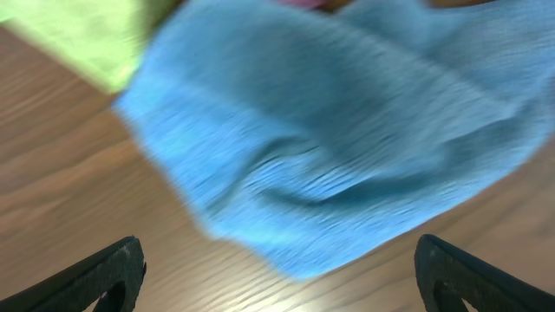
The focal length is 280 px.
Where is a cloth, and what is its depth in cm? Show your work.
Position in the image: (348, 148)
Endpoints: (136, 139), (546, 139)
Size in the image = 546 - 136 = 410 px
Physical size: about 27.8 cm
Depth = focal length * physical size / size in the image = 280 * 27.8 / 410 = 19.0 cm
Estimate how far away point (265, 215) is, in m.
0.17
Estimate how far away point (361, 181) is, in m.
0.18
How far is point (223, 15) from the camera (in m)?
0.19
